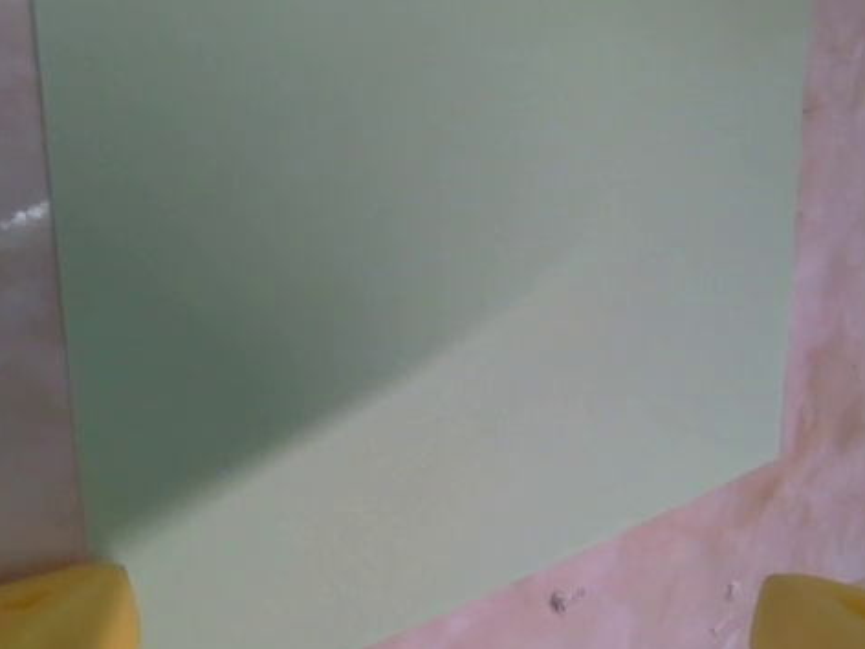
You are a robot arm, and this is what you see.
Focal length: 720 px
Query: Tell me how to nudge the arm so it's aiming right at the sheet at (415, 263). Report lengths in centimeters.
Result: left: 0.5 centimetres / up: 3.1 centimetres
Query: find the forward offset of the sheet at (415, 263) from the fingertips along the tool axis
Report lengths in centimeters.
Result: 4.4 centimetres
